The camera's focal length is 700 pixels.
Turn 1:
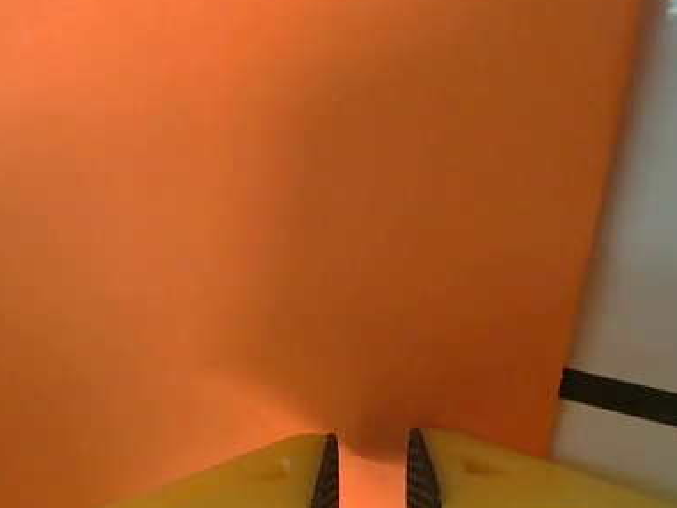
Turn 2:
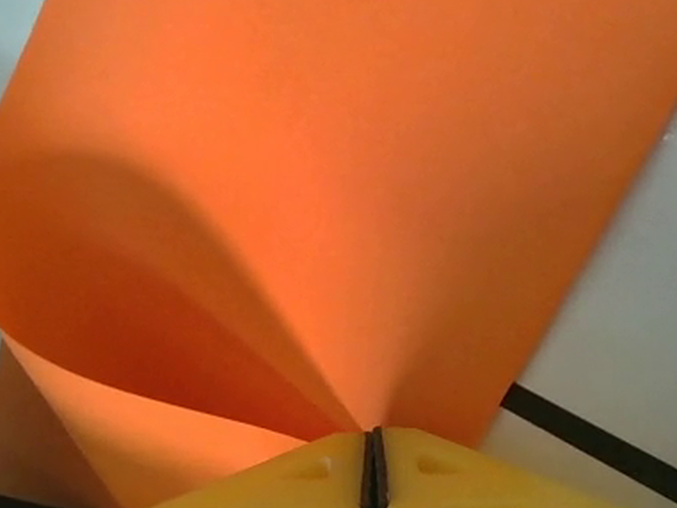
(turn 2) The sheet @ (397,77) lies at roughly 87 mm from the camera.
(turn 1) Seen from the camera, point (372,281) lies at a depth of 87 mm.
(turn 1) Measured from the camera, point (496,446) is 83 mm away.
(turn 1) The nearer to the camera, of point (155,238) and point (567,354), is point (567,354).
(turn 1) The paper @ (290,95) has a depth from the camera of 84 mm.
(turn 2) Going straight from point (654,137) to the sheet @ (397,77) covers 31 mm.
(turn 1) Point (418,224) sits 80 mm from the camera.
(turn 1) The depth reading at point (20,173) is 123 mm.
